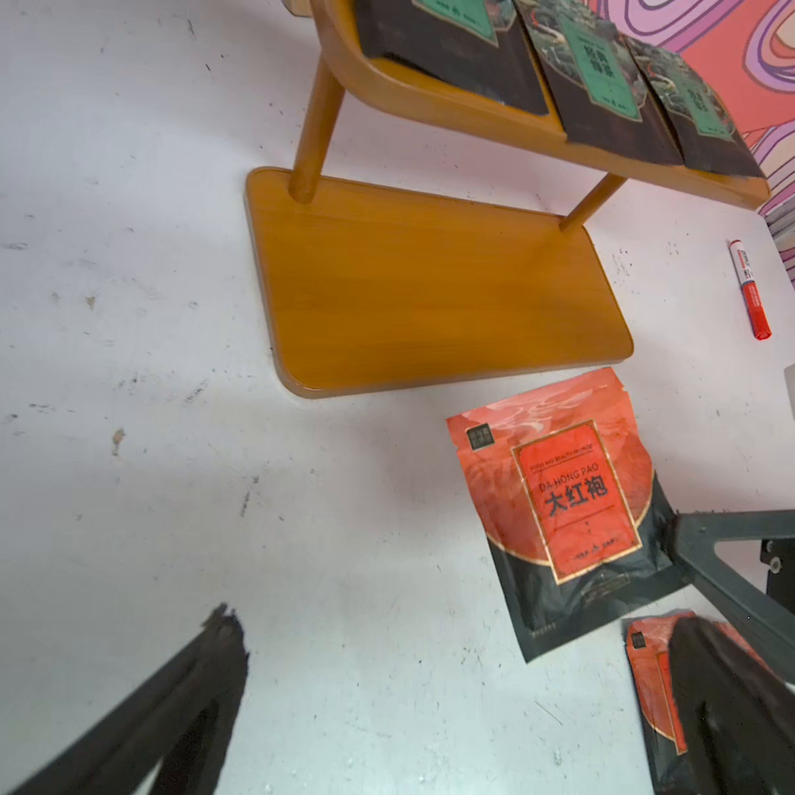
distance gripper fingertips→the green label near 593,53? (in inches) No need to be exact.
Around 9 in, I'd say.
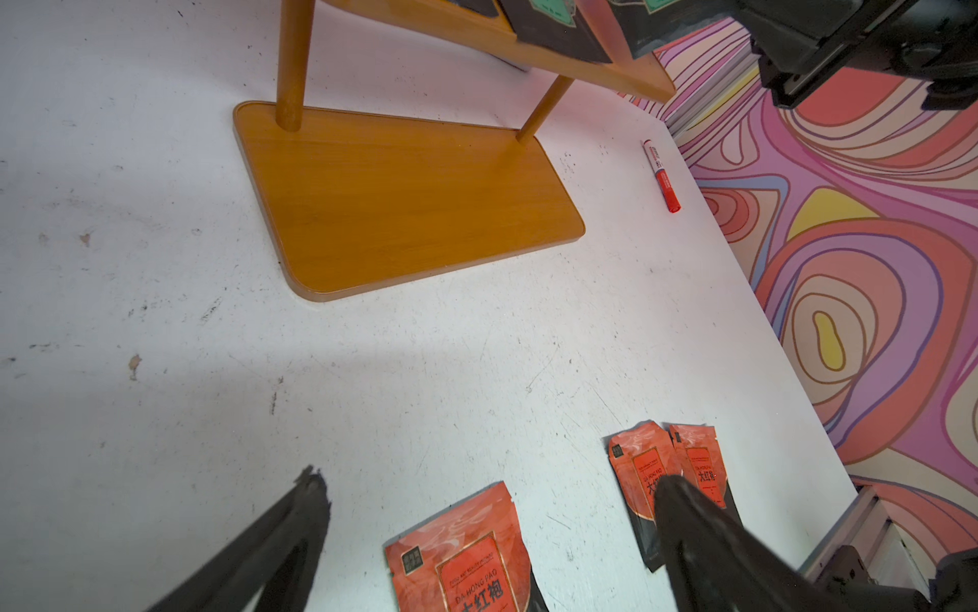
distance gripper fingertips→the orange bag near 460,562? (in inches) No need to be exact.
Around 5 in, I'd say.
